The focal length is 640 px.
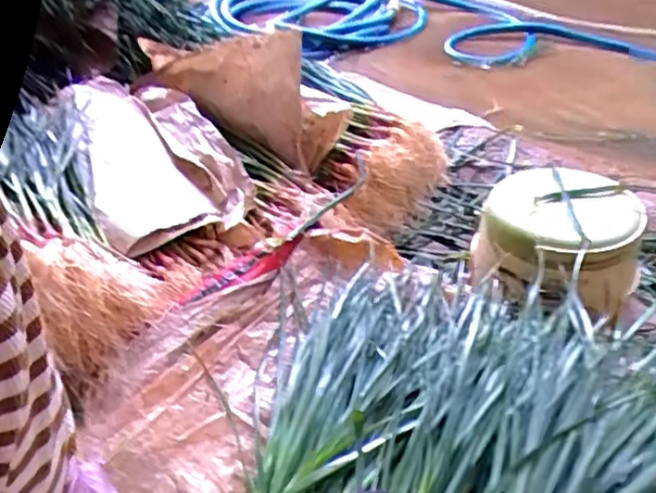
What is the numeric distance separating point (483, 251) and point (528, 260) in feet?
0.26

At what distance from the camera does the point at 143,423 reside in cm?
83.6

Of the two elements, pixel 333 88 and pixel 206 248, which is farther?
pixel 333 88

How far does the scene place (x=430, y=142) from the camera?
140.4 centimetres

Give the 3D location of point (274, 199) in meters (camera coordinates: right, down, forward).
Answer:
(-0.096, -0.084, 1.145)

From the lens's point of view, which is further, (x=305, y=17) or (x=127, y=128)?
(x=305, y=17)

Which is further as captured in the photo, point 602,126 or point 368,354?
point 602,126

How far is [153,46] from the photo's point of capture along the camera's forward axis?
150.9 cm

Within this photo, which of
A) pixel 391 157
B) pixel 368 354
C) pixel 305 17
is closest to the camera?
pixel 368 354

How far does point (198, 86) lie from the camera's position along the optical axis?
145.9 cm

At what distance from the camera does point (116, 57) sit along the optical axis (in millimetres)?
1665

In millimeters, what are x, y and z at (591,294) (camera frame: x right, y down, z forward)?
(416, 75, 1005)

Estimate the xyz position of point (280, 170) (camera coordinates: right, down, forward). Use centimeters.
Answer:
(-9.4, -15.0, 124.8)

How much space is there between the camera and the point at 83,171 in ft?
3.69

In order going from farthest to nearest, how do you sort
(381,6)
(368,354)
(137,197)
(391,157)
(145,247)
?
(381,6), (391,157), (137,197), (145,247), (368,354)

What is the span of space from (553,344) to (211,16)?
6.401ft

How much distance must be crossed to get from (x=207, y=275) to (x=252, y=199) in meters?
0.19

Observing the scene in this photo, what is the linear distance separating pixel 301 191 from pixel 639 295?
0.66 meters

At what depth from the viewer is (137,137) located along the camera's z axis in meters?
1.27

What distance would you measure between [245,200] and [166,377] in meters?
0.38

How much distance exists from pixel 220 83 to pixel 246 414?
32.34 inches

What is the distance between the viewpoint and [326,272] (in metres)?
1.06

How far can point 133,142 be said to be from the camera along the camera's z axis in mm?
1268
